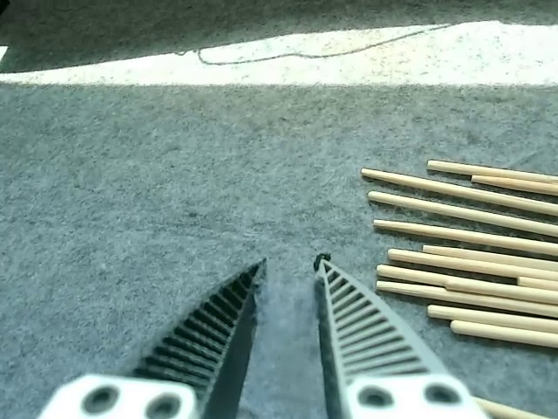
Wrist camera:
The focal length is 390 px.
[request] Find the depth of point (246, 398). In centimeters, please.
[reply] 18.2cm
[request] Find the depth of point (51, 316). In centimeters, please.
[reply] 22.9cm
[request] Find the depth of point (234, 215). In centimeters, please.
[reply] 24.2cm
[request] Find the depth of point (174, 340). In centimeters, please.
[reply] 9.7cm
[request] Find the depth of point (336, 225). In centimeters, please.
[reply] 22.3cm
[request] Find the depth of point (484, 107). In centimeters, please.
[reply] 24.9cm
